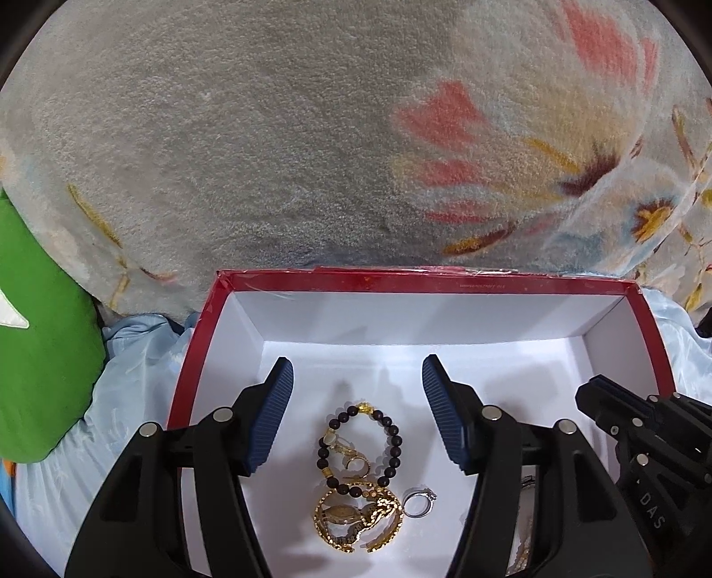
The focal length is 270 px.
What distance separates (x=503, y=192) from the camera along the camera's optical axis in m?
0.144

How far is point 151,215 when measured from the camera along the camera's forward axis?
0.464ft

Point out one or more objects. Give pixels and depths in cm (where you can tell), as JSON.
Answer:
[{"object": "red box", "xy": [427, 280], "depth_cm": 15.4}, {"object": "black bead bracelet", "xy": [394, 443]}, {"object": "fuzzy floral blanket", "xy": [312, 134], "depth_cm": 12.0}, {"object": "gold bracelet", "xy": [356, 525]}, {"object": "green cushion", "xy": [40, 334]}, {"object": "silver ring", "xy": [418, 500]}]

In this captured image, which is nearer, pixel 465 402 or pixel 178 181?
pixel 465 402

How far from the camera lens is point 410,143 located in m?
0.124

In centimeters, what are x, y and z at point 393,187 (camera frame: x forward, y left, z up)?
(14.9, -2.1, 5.8)

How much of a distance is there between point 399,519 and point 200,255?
234mm

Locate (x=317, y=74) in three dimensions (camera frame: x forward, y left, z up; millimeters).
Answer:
(92, 17, 94)

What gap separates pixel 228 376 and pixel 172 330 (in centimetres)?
15.6

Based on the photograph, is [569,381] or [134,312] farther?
[134,312]

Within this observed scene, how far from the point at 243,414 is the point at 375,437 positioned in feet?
0.411

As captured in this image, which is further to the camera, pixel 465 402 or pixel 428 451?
pixel 428 451

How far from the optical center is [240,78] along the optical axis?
0.089 m

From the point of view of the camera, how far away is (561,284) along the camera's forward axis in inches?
5.93

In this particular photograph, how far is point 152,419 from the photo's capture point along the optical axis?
16.1 cm

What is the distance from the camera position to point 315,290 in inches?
6.42

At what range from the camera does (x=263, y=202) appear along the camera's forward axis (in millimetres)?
154

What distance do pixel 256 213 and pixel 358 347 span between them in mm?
126
